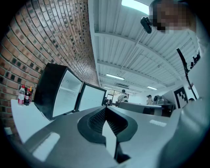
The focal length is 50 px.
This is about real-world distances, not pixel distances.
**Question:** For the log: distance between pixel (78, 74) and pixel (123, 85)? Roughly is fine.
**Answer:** 4.0 m

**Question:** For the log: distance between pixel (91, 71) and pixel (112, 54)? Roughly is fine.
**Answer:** 1.2 m

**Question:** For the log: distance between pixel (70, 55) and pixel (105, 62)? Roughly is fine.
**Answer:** 2.1 m

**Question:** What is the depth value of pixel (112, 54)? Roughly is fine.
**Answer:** 2.0 m

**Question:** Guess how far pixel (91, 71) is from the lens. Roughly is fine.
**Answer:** 2.1 m

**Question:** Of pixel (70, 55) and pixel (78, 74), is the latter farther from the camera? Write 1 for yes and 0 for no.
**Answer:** 1

